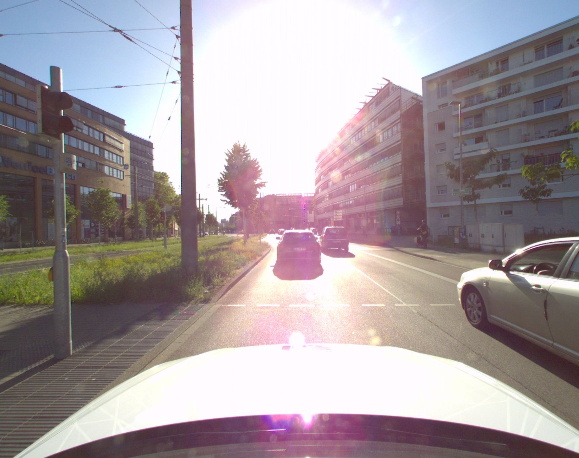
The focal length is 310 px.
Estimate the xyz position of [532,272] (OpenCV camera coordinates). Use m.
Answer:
(3.07, 0.54, 3.73)

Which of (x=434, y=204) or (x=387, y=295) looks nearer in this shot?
(x=387, y=295)

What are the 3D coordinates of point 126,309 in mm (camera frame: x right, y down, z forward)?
(-3194, 1562, 6220)

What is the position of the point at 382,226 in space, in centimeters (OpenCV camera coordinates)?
(1644, -36, 5345)

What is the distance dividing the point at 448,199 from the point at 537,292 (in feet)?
132

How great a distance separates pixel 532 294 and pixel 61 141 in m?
5.75

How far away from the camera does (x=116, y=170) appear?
2711 inches

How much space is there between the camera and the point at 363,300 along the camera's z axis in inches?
254

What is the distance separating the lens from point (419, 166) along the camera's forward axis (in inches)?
1802

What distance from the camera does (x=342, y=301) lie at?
6.43 meters

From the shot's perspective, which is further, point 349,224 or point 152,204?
point 349,224

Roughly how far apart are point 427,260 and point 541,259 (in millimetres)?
11189

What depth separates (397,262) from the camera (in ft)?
44.2

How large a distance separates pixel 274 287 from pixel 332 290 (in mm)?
1561

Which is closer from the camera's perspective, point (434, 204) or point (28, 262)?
point (28, 262)

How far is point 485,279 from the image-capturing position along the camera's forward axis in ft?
14.7

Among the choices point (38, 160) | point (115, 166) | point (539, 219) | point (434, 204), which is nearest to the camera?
point (539, 219)

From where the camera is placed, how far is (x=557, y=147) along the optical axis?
31.0m

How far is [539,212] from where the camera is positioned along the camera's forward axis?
106 feet

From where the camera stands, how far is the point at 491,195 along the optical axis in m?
35.2

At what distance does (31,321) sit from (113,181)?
232 ft

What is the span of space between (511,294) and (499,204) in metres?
38.3

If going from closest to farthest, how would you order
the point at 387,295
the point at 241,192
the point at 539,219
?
the point at 387,295, the point at 241,192, the point at 539,219
